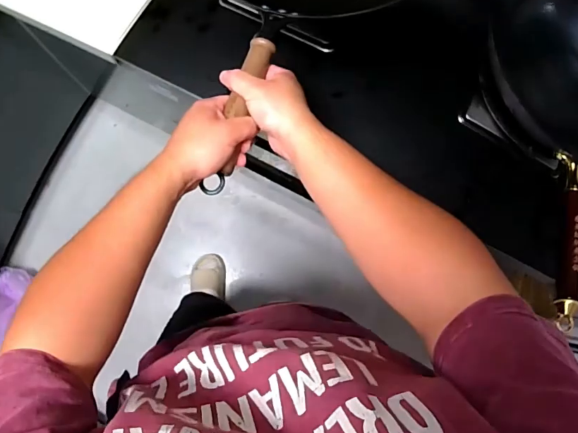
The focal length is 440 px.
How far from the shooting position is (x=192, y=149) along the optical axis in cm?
39.3

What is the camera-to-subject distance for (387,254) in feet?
1.15

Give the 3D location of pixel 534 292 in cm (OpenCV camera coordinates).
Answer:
(44.6, 14.9, 69.9)

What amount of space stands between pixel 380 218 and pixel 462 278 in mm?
83

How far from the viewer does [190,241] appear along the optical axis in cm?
141.5

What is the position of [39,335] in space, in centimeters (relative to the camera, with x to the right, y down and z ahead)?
(-19.0, 9.5, 28.4)

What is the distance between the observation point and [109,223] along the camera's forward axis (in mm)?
345

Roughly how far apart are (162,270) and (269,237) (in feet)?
1.21

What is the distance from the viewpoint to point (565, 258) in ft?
1.38

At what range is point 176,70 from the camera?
2.135 ft

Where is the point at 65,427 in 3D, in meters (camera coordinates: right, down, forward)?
(-0.142, 0.138, 0.228)

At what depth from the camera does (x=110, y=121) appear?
1403 mm

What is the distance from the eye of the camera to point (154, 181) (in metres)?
0.38

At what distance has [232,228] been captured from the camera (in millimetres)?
1418

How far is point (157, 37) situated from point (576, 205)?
665 millimetres

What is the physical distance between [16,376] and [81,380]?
0.186ft
